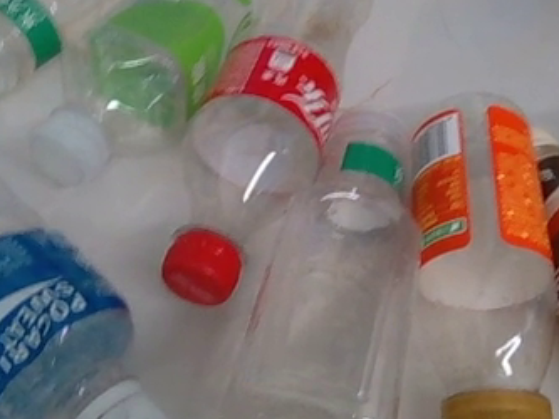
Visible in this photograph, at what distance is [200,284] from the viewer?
25.7 cm

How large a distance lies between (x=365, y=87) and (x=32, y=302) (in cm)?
24.2

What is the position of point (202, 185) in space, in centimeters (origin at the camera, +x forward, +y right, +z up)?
(28.2, -3.3, 1.0)

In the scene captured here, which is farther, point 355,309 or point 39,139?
point 39,139

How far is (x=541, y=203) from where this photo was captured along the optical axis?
28.0 cm

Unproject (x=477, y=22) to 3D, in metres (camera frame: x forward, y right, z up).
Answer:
(0.448, 0.136, 0.128)

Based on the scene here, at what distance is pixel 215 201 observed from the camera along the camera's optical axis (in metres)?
0.276

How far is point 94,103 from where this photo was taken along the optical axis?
30.5cm

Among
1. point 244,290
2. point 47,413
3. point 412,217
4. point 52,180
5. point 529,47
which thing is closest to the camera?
point 47,413

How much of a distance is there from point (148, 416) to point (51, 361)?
3.6cm

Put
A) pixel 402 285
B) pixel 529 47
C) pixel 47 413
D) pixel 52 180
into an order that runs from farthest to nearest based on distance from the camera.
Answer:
pixel 529 47
pixel 52 180
pixel 402 285
pixel 47 413

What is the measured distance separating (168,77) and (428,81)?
0.171 metres

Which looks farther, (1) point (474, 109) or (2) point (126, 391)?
(1) point (474, 109)

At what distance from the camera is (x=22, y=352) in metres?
0.212

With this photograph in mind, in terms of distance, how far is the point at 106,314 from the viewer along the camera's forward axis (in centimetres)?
22.8

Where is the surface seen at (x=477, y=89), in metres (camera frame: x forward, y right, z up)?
(0.403, 0.122, 0.074)

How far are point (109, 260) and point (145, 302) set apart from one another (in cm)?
2.8

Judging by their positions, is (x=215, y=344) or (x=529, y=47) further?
(x=529, y=47)

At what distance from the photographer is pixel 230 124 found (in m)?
0.286

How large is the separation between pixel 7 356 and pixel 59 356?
16 millimetres

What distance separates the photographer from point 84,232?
30.6cm

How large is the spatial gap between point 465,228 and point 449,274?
0.070 ft

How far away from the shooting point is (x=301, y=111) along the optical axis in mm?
293
